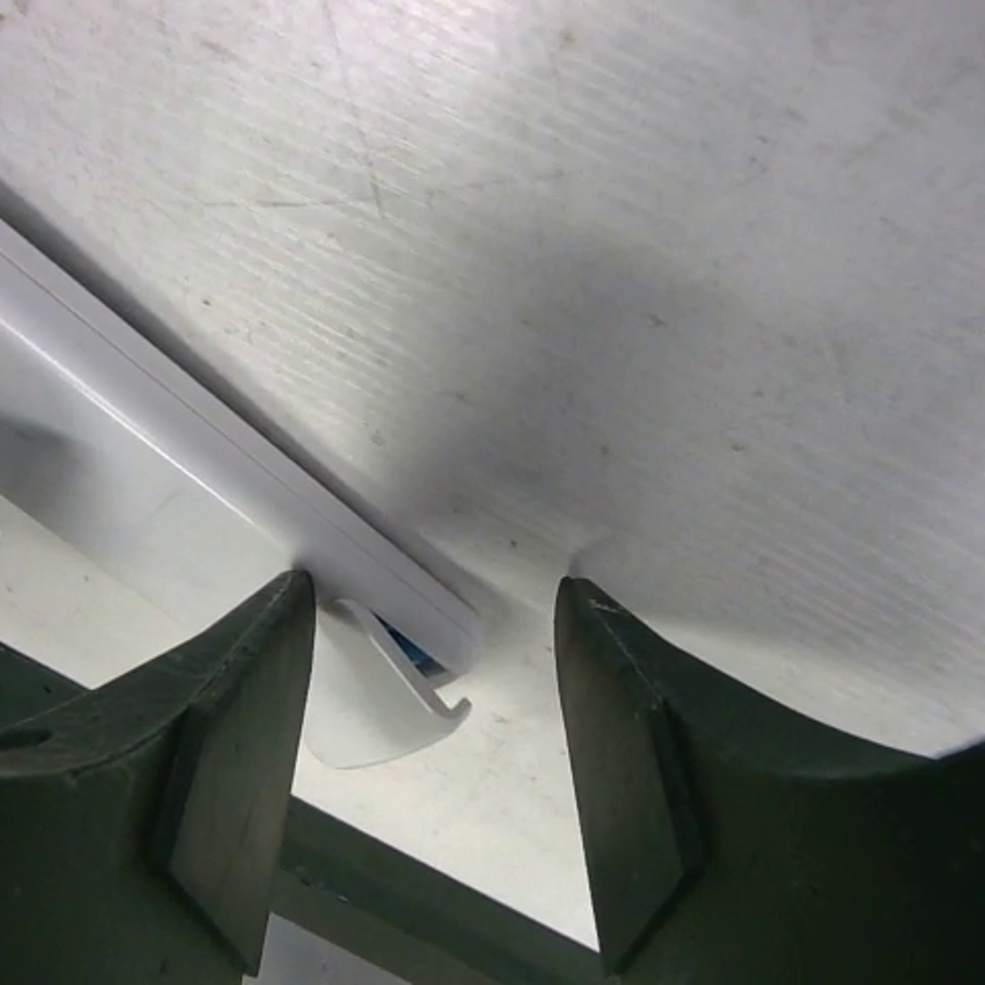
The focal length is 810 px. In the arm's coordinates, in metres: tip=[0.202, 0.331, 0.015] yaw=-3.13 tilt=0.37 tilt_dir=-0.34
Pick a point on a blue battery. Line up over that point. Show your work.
Blue battery: pixel (417, 659)
Spot straight below the gripper: (450, 552)
Offset right in the image ≈ -0.002 m
Offset up in the image ≈ -0.021 m
Image right, in the arm's axes = (cos(yaw), sin(yaw)) = (cos(-3.13), sin(-3.13)) = (-1.000, -0.012)
Image up, in the arm's axes = (-sin(yaw), cos(yaw)) = (0.012, -1.000)
Move = offset right × image right + offset up × image up = -0.002 × (-1.000, -0.012) + (-0.021) × (0.012, -1.000) = (0.002, 0.021) m
Target = tip + move = (0.202, 0.331) + (0.002, 0.021) = (0.204, 0.352) m
Length of the move = √(0.002² + 0.021²) = 0.021 m
Lined up before the move (within 0.02 m)? 0.021 ≥ 0.02, so no
